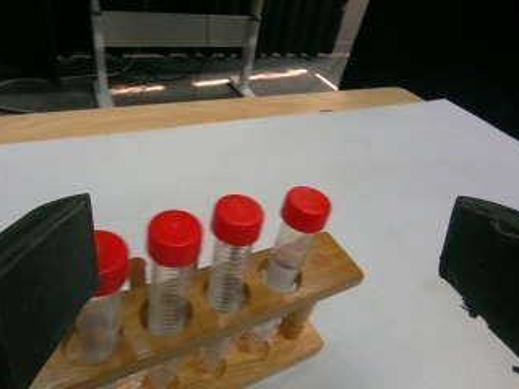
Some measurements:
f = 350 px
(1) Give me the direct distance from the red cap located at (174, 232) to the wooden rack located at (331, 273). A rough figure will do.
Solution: approximately 0.10 m
